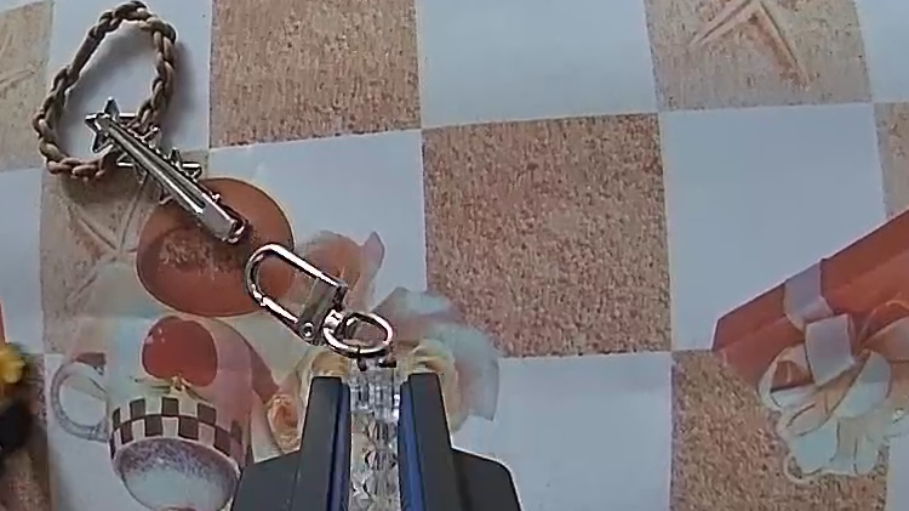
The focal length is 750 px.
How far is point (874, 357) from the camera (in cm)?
16.8
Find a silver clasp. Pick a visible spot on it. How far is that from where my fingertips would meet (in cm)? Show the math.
Where the fingertips would meet: at (373, 419), depth: about 12.9 cm
Silver clasp: at (322, 318), depth: about 21.0 cm
Forward = object depth - fingertip depth = 21.0 - 12.9 = 8.1 cm
Right of the fingertips: about -1.4 cm
Down from the fingertips: about -0.7 cm
Straight-line distance = sqrt(forward^2 + right^2 + down^2) = sqrt(8.1^2 + (-1.4)^2 + (-0.7)^2) = 8.2 cm
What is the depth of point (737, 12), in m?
0.19
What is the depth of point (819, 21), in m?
0.18
